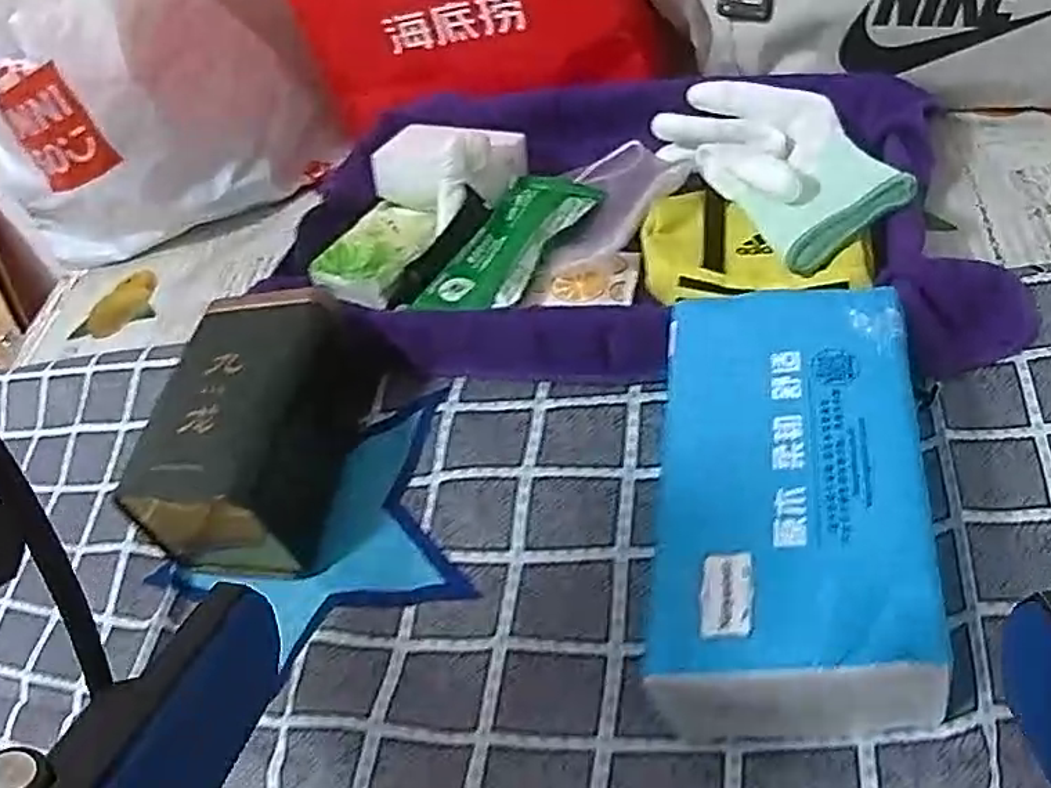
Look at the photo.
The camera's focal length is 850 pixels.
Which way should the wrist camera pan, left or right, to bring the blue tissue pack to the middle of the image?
Right
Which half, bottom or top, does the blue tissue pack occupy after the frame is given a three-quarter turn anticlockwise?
Bottom
